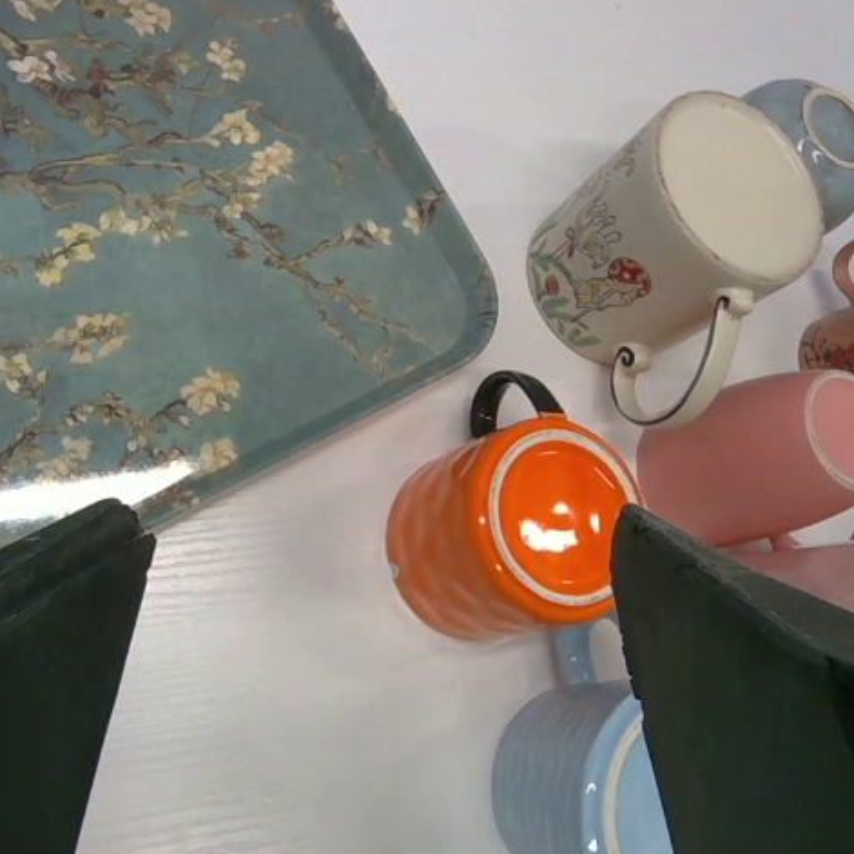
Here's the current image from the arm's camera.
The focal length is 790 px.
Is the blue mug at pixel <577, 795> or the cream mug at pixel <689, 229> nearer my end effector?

closer: the blue mug

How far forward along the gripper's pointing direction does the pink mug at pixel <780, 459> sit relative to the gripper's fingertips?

0.133 meters or so.

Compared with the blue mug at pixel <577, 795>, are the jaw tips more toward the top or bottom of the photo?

The jaw tips are nearer the top of the photo than the blue mug at pixel <577, 795>.

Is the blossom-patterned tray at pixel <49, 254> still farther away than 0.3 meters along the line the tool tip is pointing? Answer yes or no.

no

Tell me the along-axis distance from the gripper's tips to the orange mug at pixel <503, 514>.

Around 0.082 meters to go.

